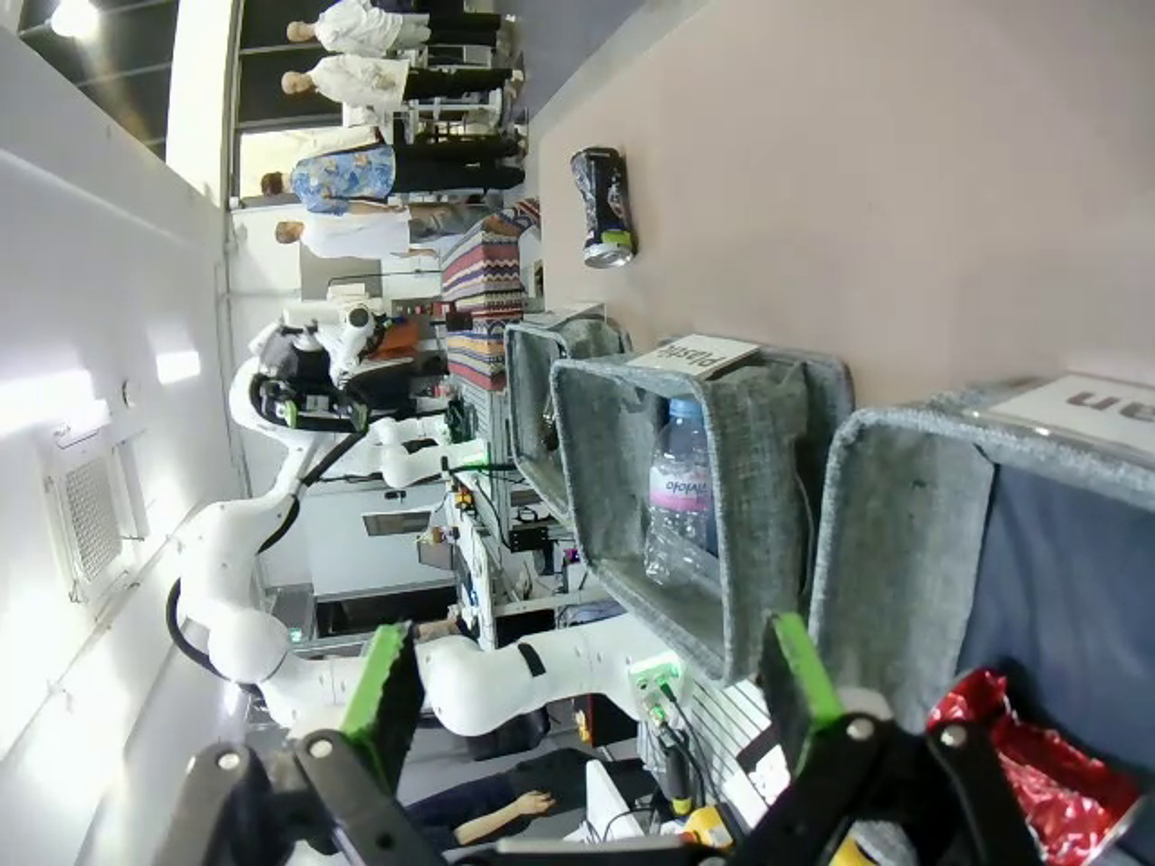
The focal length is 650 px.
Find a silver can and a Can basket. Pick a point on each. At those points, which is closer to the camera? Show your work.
Silver can: at (600, 202), depth ≈ 67.0 cm
Can basket: at (903, 543), depth ≈ 32.0 cm
Compare the depths: 32.0 < 67.0
Answer: Can basket
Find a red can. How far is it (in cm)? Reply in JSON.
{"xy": [1020, 760], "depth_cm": 22.7}
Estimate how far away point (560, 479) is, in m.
0.89
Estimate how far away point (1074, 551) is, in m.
0.23
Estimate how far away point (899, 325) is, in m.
0.35
